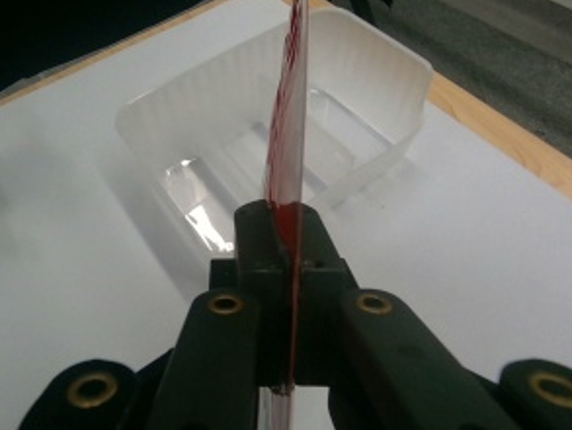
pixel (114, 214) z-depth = 37.7 centimetres
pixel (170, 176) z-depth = 39.9 centimetres
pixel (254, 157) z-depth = 41.3 centimetres
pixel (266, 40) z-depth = 37.4 centimetres
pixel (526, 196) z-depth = 39.7 centimetres
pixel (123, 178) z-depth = 39.9 centimetres
